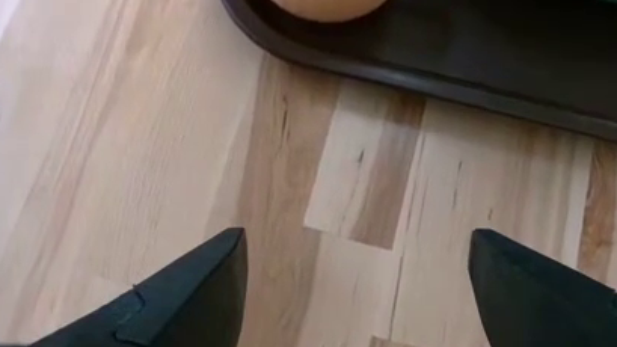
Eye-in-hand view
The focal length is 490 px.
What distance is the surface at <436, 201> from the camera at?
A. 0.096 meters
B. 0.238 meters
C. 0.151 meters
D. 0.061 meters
B.
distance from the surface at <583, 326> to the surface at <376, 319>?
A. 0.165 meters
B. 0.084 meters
A.
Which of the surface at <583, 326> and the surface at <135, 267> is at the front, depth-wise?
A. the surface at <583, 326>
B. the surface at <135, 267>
A.
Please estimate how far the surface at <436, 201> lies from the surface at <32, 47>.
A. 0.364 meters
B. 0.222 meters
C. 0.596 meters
B.
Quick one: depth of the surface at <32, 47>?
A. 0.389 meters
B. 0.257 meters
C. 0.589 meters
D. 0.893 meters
B.
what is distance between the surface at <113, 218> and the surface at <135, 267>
0.026 meters
